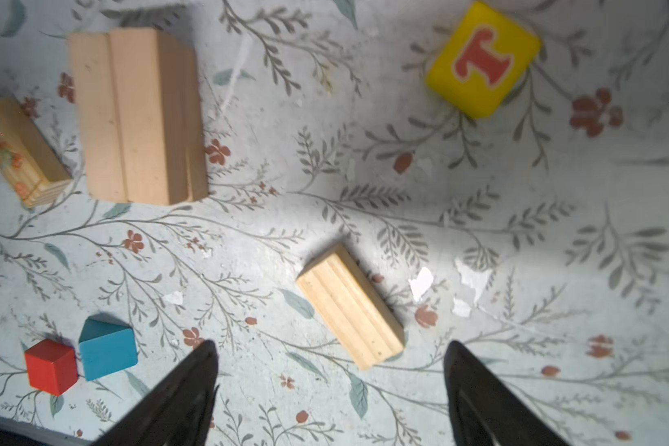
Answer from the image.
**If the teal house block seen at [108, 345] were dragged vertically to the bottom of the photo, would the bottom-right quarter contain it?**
no

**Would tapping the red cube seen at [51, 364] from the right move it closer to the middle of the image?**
no

